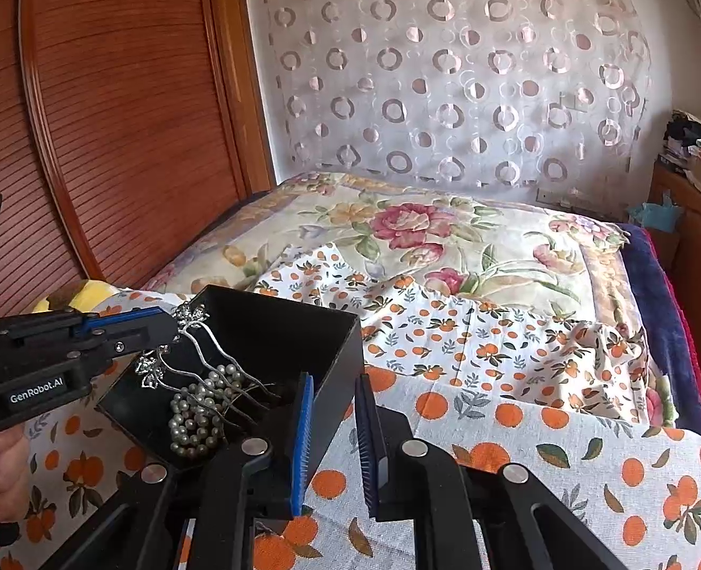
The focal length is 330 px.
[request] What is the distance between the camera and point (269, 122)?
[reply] 202.6 centimetres
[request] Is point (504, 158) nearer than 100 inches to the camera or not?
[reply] yes
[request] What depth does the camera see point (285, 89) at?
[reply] 184.6 centimetres
